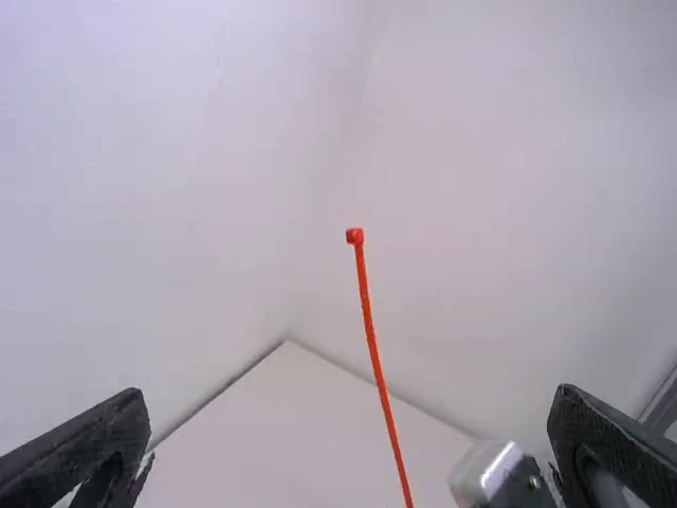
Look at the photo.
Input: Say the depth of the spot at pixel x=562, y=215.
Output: Approx. 814 millimetres
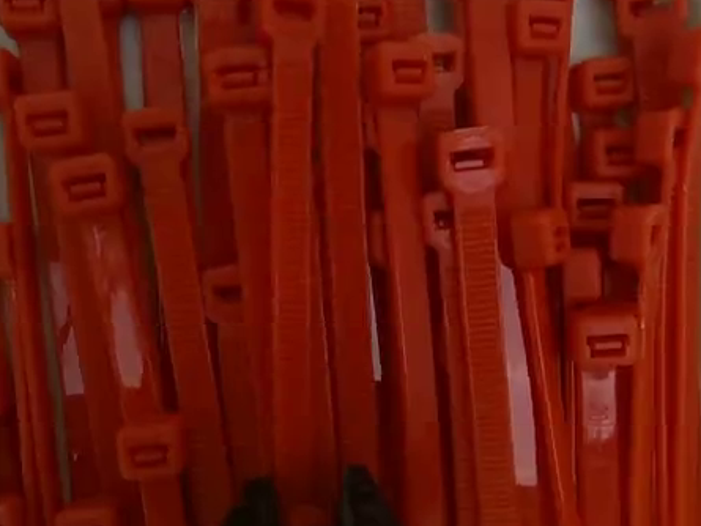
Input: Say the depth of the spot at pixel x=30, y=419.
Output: Approx. 88 millimetres
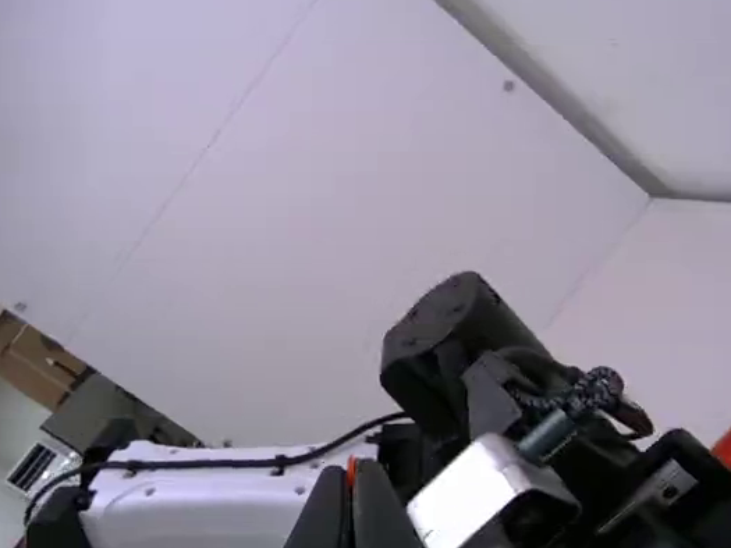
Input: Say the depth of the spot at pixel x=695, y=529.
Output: Approx. 195 millimetres
